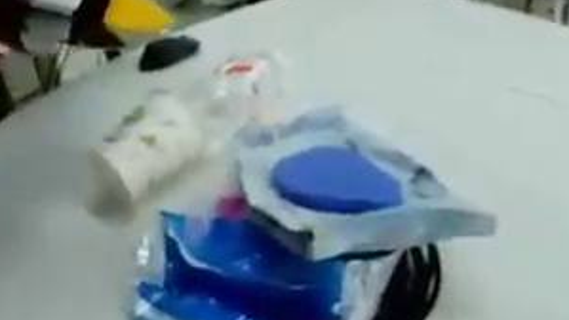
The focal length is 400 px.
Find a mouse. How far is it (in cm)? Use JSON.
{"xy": [170, 50], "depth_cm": 51.9}
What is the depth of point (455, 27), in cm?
70.7
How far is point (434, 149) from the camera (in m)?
0.36
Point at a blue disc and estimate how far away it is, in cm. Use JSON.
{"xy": [335, 180], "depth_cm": 25.8}
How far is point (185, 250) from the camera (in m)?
0.21
